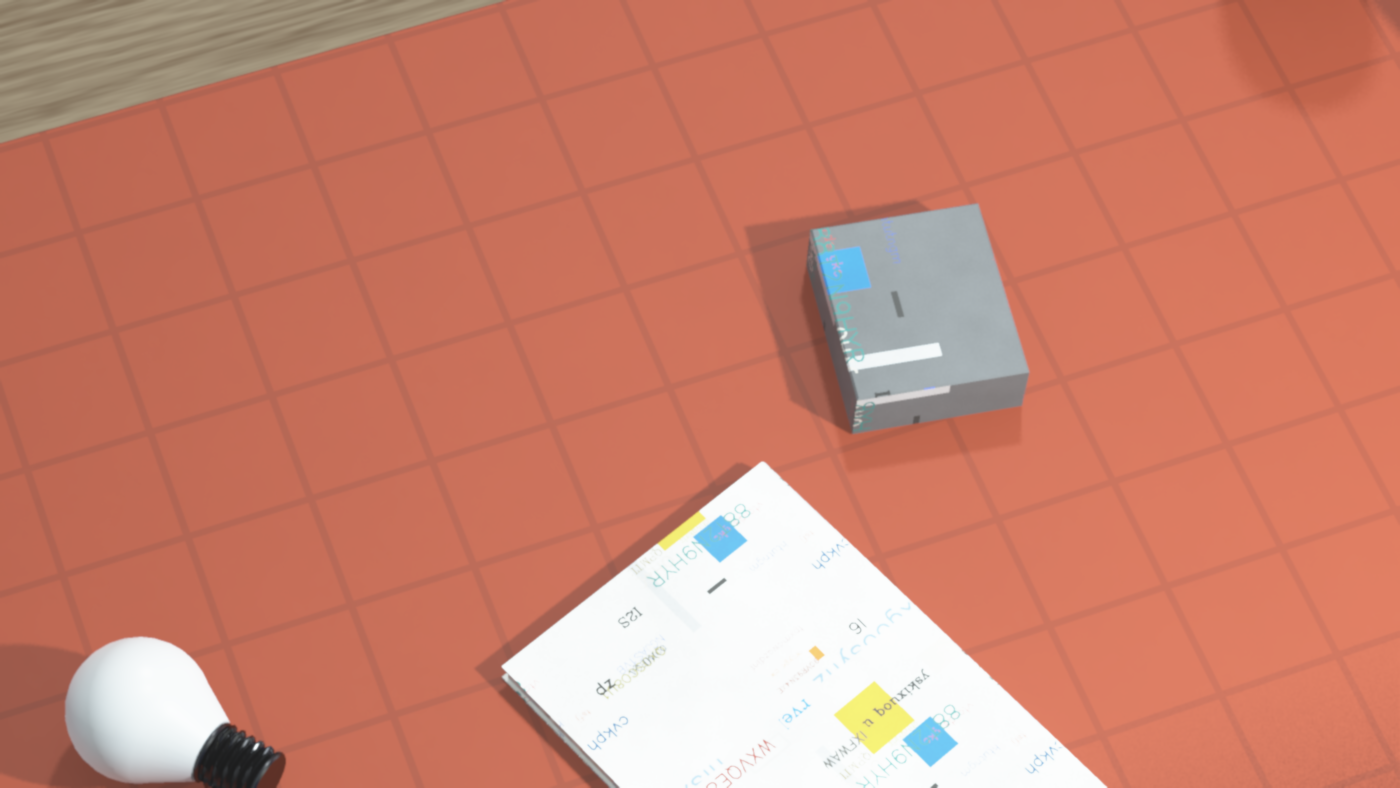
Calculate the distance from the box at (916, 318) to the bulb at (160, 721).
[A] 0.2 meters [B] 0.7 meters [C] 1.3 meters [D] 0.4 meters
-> D
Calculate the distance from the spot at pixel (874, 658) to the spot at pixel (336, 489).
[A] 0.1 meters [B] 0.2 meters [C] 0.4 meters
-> B
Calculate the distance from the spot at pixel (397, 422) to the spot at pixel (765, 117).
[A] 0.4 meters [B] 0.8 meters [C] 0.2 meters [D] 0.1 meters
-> C
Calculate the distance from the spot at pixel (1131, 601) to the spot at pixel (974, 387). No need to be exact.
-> 0.1 meters
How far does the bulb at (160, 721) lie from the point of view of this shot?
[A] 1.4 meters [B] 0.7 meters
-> A
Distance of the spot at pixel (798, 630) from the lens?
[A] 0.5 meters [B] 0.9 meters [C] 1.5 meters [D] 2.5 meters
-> C
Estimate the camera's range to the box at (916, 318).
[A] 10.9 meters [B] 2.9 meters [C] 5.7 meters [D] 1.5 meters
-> D
